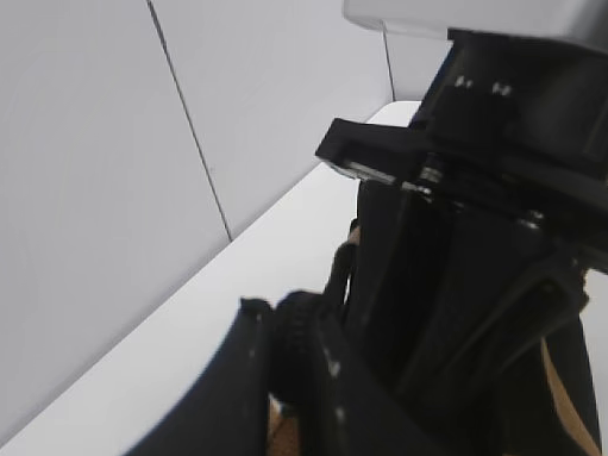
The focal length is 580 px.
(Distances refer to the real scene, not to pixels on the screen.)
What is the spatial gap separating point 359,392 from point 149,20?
0.585 metres

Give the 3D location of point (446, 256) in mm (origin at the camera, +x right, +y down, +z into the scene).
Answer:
(37, 7, 153)

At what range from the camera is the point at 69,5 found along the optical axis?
522 mm

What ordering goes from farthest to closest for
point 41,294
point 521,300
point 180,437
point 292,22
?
point 292,22 → point 41,294 → point 521,300 → point 180,437

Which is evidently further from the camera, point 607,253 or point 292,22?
point 292,22

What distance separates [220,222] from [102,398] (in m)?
0.253

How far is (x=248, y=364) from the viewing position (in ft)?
0.303

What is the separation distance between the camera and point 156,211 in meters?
0.646

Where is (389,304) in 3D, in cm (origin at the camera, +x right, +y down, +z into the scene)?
(2.2, 2.0, 15.4)

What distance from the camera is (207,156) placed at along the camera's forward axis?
27.29 inches

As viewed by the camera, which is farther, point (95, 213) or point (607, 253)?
point (95, 213)

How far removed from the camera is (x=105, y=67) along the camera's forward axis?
562 mm

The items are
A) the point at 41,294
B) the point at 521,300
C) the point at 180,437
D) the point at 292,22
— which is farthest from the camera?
the point at 292,22

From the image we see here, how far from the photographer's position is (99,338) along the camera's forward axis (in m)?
0.617

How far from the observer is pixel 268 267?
674 millimetres

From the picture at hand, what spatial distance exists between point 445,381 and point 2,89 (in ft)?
1.566

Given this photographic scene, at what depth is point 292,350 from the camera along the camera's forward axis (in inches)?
4.02

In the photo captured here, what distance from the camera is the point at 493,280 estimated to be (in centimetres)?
14.2

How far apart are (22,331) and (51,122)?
19.7 cm

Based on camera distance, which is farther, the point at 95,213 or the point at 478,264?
the point at 95,213

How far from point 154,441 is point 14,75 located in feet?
1.662

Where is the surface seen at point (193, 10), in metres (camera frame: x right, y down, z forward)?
(-0.123, -0.243, 0.636)
